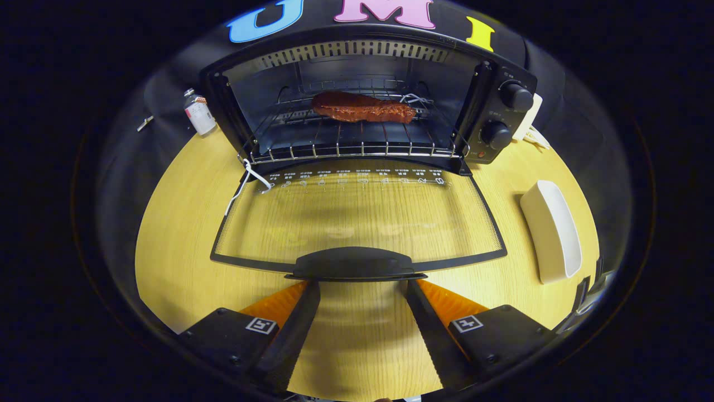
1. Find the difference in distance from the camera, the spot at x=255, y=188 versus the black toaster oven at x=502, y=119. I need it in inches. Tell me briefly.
Just about 3.1 inches.
